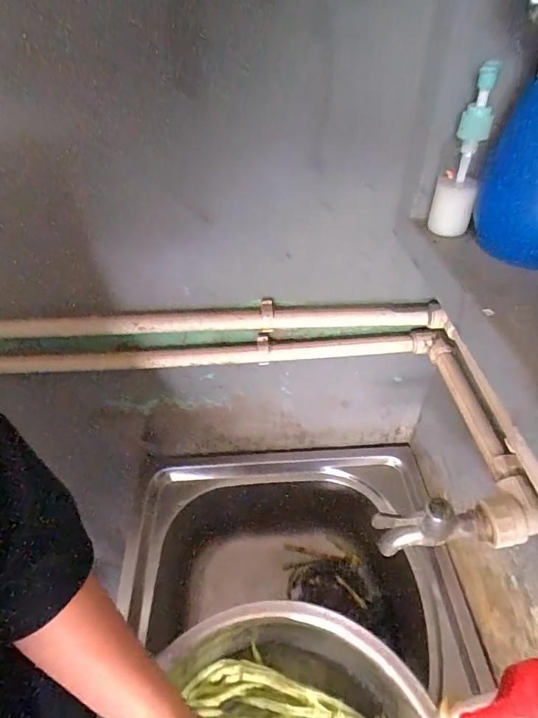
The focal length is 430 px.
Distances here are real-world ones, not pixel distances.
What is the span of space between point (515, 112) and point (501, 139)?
0.067 feet

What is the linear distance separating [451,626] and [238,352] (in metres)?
0.454

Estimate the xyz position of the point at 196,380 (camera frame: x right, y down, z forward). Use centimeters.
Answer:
(-9.5, 2.8, 56.5)

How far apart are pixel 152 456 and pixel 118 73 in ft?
1.686

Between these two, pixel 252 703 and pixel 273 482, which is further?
pixel 273 482

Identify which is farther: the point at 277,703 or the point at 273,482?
the point at 273,482

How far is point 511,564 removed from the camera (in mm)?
426

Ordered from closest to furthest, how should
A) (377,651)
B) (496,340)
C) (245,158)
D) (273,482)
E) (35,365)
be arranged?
(496,340), (245,158), (377,651), (35,365), (273,482)

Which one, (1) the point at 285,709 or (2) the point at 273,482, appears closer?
(1) the point at 285,709

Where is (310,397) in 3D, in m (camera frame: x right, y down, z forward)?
(0.058, 0.054, 0.600)

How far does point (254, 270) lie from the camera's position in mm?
476

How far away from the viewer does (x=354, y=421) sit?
0.655 meters

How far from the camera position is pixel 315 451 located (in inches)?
27.16

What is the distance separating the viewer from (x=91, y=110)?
0.371 metres

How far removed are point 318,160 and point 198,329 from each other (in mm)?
215

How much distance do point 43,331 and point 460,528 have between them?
18.18 inches

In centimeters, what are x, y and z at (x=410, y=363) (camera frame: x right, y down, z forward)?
(18.2, 0.6, 55.5)

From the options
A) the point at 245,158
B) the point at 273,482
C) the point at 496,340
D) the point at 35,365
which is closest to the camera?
the point at 496,340

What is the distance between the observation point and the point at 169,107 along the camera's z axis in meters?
0.327

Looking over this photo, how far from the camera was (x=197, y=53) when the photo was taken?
0.252m

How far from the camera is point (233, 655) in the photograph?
51.1 centimetres

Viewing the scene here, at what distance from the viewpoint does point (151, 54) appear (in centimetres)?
28.5

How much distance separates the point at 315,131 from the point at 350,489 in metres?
0.519
